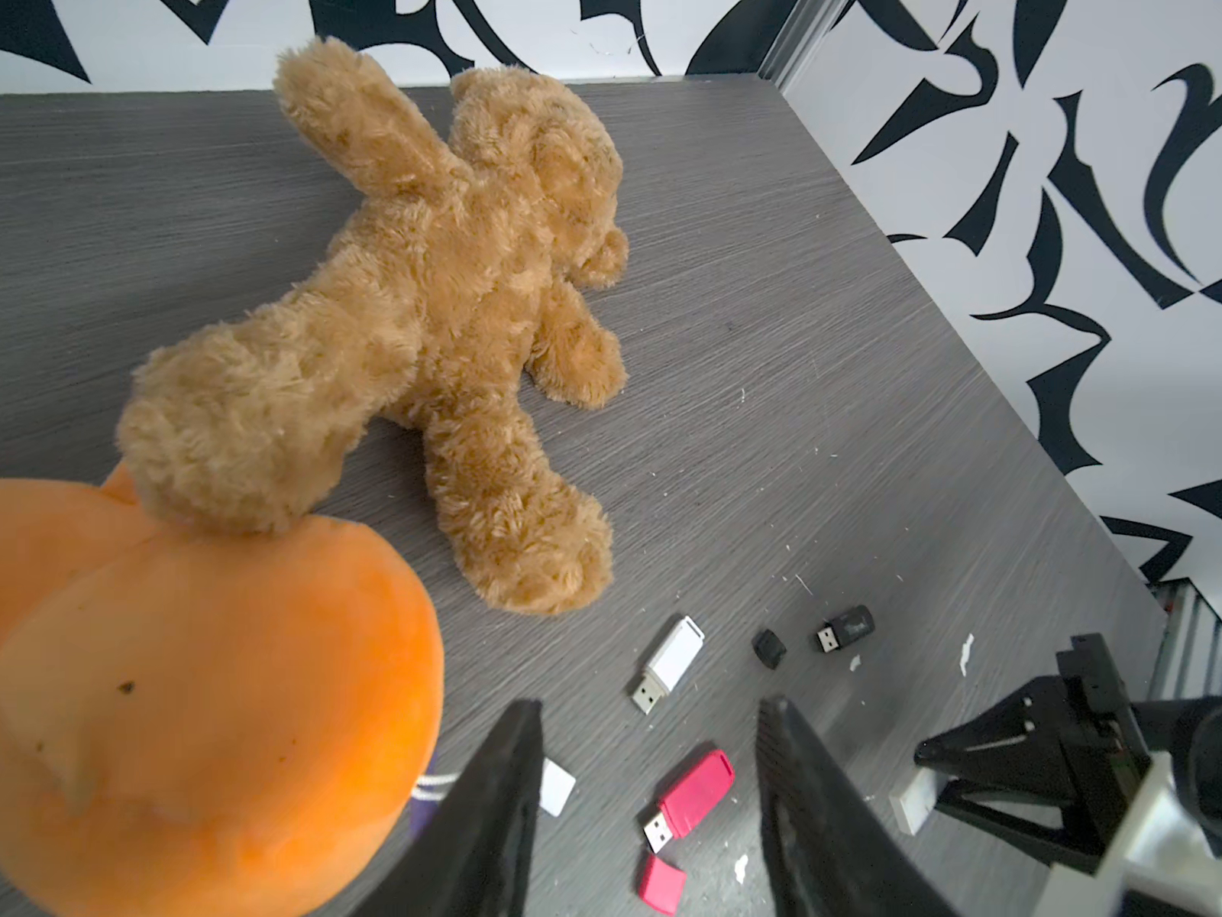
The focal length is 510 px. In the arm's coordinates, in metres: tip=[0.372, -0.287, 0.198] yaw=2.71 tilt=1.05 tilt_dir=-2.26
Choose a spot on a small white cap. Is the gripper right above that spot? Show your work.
Small white cap: at (557, 785)
Spot straight below the gripper: (486, 748)
Error right in the image ≈ 0.034 m
Error up in the image ≈ -0.014 m
Image right, in the arm's axes = (cos(yaw), sin(yaw)) = (cos(2.71), sin(2.71)) = (-0.908, 0.418)
Image up, in the arm's axes = (-sin(yaw), cos(yaw)) = (-0.418, -0.908)
Move = error right · image right + error up · image up = 0.034 · (-0.908, 0.418) + (-0.014) · (-0.418, -0.908) = (-0.025, 0.027) m
New position = tip + move = (0.372, -0.287) + (-0.025, 0.027) = (0.347, -0.260) m
Length of the move = √((-0.025)² + 0.027²) = 0.037 m
Lined up (within 0.02 m)? 0.037 ≥ 0.02, so no
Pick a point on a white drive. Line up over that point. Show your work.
White drive: at (668, 663)
Spot straight below the gripper: (486, 748)
Error right in the image ≈ 0.092 m
Error up in the image ≈ 0.039 m
Image right, in the arm's axes = (cos(yaw), sin(yaw)) = (cos(2.71), sin(2.71)) = (-0.908, 0.418)
Image up, in the arm's axes = (-sin(yaw), cos(yaw)) = (-0.418, -0.908)
Move = error right · image right + error up · image up = 0.092 · (-0.908, 0.418) + 0.039 · (-0.418, -0.908) = (-0.100, 0.003) m
New position = tip + move = (0.372, -0.287) + (-0.100, 0.003) = (0.272, -0.284) m
Length of the move = √((-0.100)² + 0.003²) = 0.100 m
Lined up before moving (within 0.02 m)? 0.100 ≥ 0.02, so no
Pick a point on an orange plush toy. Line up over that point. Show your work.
Orange plush toy: at (156, 675)
Spot straight below the gripper: (486, 748)
Error right in the image ≈ -0.102 m
Error up in the image ≈ 0.014 m
Image right, in the arm's axes = (cos(yaw), sin(yaw)) = (cos(2.71), sin(2.71)) = (-0.908, 0.418)
Image up, in the arm's axes = (-sin(yaw), cos(yaw)) = (-0.418, -0.908)
Move = error right · image right + error up · image up = -0.102 · (-0.908, 0.418) + 0.014 · (-0.418, -0.908) = (0.087, -0.055) m
New position = tip + move = (0.372, -0.287) + (0.087, -0.055) = (0.459, -0.342) m
Length of the move = √(0.087² + (-0.055)²) = 0.103 m
Lined up before moving (within 0.02 m)? 0.103 ≥ 0.02, so no
